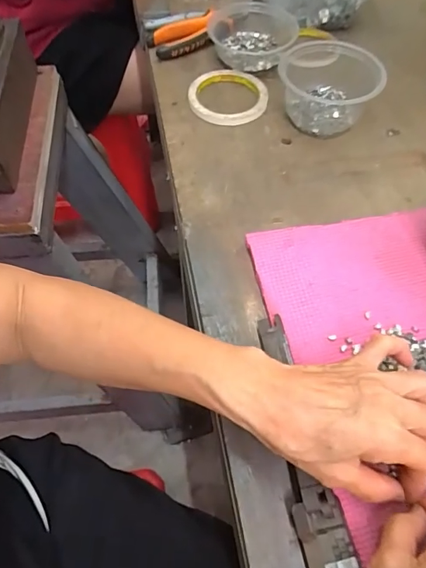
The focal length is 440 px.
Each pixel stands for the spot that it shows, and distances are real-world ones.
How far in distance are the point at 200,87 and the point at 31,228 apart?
0.271 meters

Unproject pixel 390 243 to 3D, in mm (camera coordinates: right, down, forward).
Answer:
(170, -39, 422)

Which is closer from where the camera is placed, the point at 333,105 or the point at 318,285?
the point at 318,285

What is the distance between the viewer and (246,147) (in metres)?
0.507

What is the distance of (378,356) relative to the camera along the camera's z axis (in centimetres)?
30.6

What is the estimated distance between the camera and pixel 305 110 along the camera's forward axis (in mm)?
515

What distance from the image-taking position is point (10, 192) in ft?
1.650

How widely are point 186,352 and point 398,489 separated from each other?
166mm

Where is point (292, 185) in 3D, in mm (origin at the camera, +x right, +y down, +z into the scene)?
(86, -107, 476)

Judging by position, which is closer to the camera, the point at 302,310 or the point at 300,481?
the point at 300,481

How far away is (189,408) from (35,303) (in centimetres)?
75.2

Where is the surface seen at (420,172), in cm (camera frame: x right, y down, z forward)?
(22.8, -12.3, 48.3)

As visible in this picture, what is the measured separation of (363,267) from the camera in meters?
0.407

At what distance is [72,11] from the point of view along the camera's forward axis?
0.786 meters

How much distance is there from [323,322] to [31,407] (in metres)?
0.709

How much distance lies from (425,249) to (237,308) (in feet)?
0.621

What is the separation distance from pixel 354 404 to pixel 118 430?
0.806 metres

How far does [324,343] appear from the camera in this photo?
1.210 feet

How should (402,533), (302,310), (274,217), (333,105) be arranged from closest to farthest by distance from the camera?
1. (402,533)
2. (302,310)
3. (274,217)
4. (333,105)

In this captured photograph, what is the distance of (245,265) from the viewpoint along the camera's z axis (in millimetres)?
421

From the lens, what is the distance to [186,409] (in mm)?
1016

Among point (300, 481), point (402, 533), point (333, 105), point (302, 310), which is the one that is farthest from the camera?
point (333, 105)

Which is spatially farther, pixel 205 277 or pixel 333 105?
pixel 333 105
